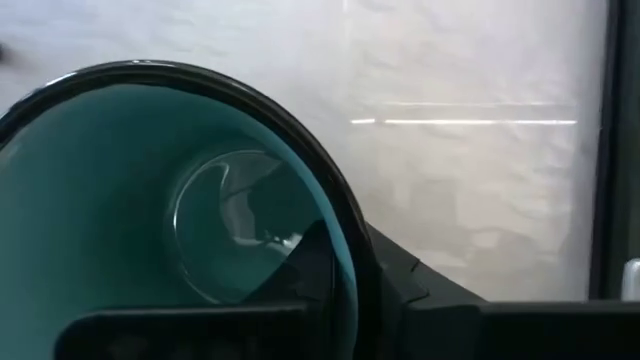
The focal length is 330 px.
How much distance separates the camera from the spot at pixel (407, 228) in cm?

16.6 cm

depth of the spot at pixel (82, 209)
[cm]

11.5 cm

Is it the spot at pixel (81, 42) or the spot at pixel (372, 304) that's farther from the camera?

The spot at pixel (81, 42)

At what distance from the camera does the spot at pixel (550, 141) appear in cm?

16.1 cm

the depth at the spot at pixel (388, 48) in cm?

16.7 cm

please estimate depth for the spot at pixel (589, 115)
[cm]

15.9 cm

